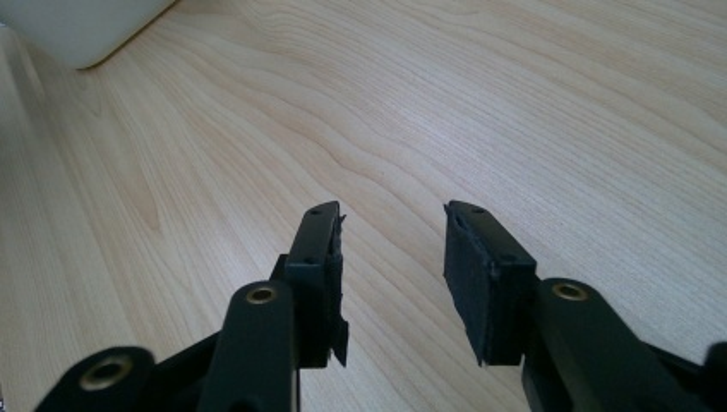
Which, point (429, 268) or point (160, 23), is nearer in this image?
point (429, 268)

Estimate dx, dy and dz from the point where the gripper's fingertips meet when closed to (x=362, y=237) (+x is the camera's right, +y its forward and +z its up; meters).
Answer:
(-0.009, 0.074, -0.009)

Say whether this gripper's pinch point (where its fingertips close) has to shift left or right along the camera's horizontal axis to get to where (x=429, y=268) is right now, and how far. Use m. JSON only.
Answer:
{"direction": "right", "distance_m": 0.022}

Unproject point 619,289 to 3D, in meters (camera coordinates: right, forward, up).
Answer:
(0.102, 0.146, -0.033)

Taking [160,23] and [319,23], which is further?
[160,23]

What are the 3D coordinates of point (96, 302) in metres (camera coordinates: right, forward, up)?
(-0.157, 0.218, -0.057)

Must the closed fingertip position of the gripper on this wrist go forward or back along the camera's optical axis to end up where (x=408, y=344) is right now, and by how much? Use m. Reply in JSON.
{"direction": "forward", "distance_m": 0.047}

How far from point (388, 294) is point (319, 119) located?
11.7cm

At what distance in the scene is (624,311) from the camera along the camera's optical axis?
14.3 centimetres

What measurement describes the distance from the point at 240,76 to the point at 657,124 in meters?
0.250

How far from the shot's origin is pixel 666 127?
0.550 ft

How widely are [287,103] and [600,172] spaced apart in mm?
182

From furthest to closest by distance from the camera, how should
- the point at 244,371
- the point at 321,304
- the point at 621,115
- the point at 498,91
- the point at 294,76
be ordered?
the point at 294,76
the point at 498,91
the point at 621,115
the point at 321,304
the point at 244,371

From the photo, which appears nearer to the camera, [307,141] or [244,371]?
[244,371]

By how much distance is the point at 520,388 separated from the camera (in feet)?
0.464

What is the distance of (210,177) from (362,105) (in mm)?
106

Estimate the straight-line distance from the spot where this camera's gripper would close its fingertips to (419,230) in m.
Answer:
0.070

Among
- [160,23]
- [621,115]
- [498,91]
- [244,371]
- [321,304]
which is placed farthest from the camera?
[160,23]

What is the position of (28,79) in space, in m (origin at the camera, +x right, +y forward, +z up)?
(-0.321, 0.355, 0.121)

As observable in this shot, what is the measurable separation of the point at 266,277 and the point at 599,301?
0.158 m

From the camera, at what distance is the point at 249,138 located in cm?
23.9

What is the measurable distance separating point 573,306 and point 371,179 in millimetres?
143

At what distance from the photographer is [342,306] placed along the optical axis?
6.86 inches

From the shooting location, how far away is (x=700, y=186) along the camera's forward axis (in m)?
0.154

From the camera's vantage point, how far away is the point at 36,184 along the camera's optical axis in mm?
283

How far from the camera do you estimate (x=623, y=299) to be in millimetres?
145

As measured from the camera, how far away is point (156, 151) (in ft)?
0.852
